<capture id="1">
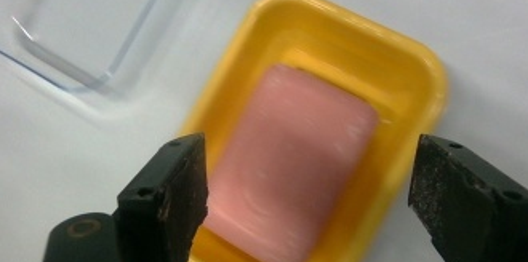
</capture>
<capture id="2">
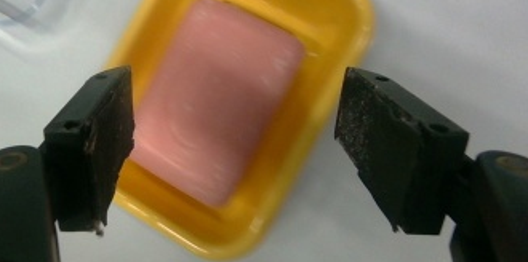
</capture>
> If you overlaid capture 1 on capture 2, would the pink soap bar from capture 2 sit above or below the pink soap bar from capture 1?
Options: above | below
above
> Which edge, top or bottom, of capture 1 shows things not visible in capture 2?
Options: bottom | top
top
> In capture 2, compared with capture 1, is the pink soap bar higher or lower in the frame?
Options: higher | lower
higher
